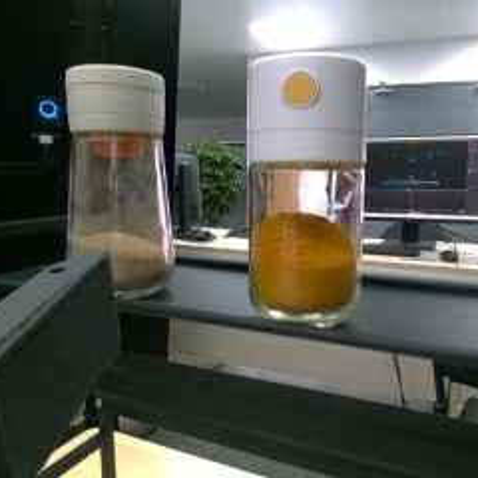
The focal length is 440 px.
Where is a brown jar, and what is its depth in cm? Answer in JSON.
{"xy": [120, 190], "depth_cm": 25.6}
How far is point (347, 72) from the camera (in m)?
0.20
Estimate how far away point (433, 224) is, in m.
1.89
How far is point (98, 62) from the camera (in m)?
1.50
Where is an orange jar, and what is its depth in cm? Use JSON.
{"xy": [307, 200], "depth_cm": 20.4}
